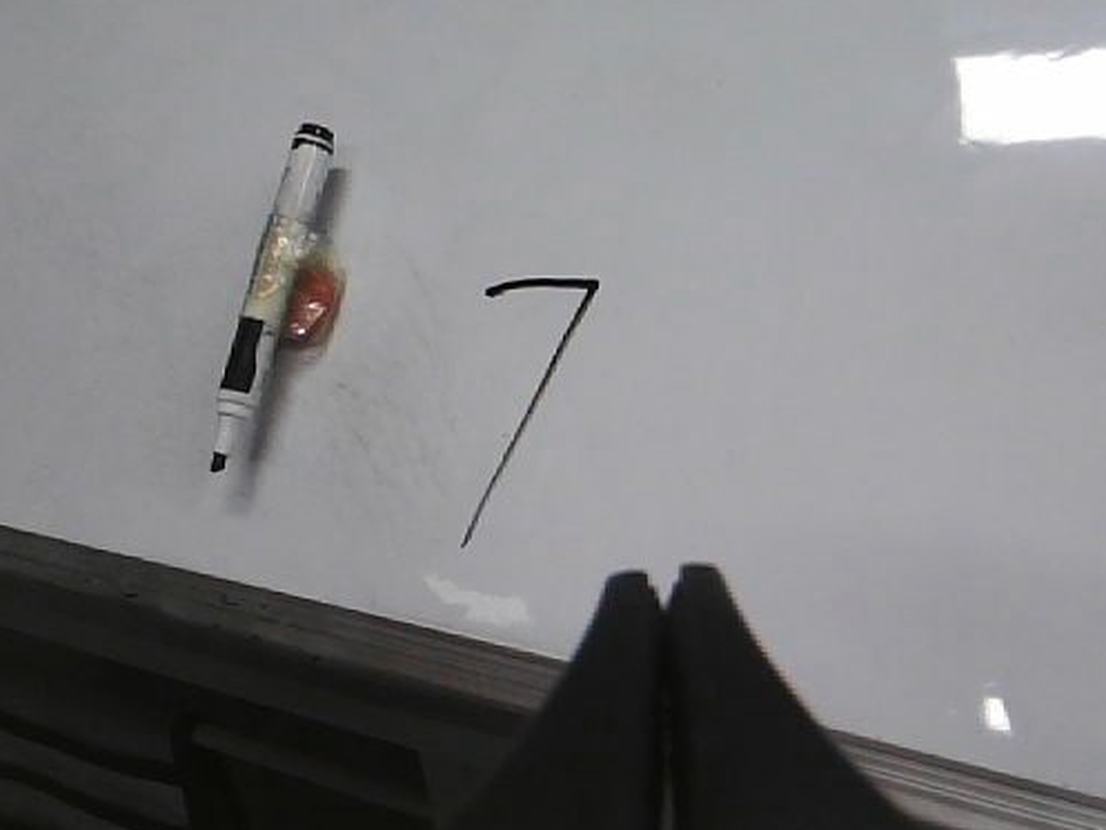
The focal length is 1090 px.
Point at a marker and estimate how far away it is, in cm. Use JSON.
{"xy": [285, 243], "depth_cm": 41.3}
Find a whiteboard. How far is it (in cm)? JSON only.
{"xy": [1002, 417], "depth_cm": 31.5}
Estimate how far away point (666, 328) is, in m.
0.367
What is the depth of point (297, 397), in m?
0.422
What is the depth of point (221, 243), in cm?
46.1
